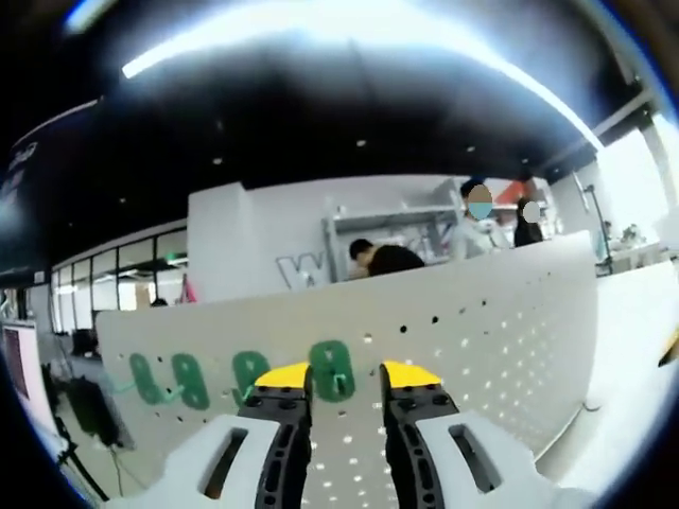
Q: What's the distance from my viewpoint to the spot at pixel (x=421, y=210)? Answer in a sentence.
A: The spot at pixel (x=421, y=210) appears at a camera distance of 2319 millimetres.
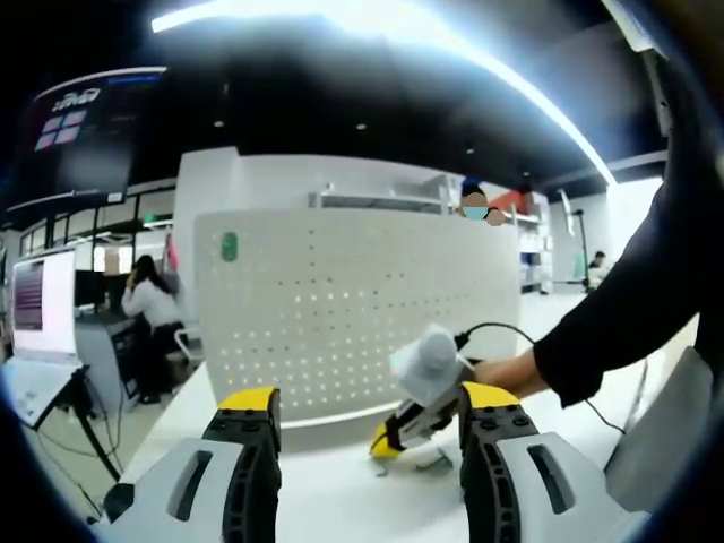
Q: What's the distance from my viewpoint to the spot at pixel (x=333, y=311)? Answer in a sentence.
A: The spot at pixel (x=333, y=311) appears at a camera distance of 378 millimetres.
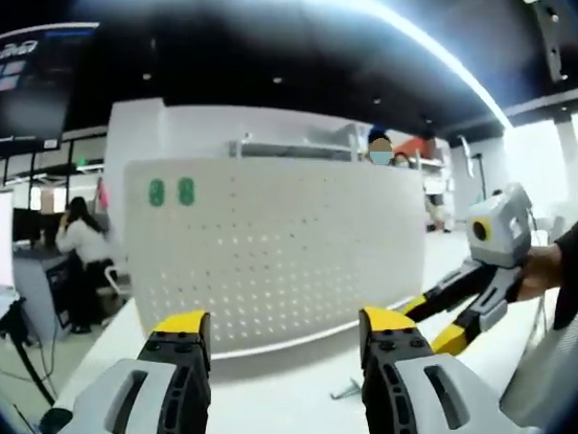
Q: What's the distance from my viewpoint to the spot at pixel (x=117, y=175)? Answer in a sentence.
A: The spot at pixel (x=117, y=175) appears at a camera distance of 2023 millimetres.
